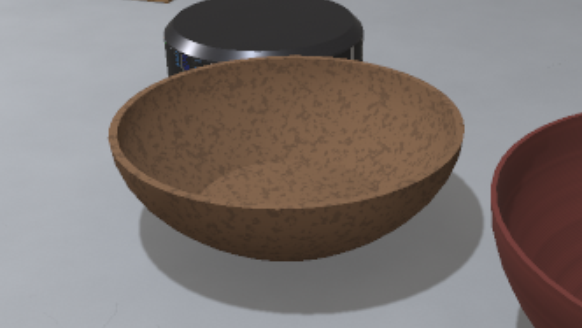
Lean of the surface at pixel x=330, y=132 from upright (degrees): 46
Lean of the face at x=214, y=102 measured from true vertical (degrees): 28
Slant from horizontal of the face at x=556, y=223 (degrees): 55
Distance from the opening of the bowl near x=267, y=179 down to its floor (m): 0.032
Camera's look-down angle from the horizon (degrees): 28
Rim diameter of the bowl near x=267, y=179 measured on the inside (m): 0.108
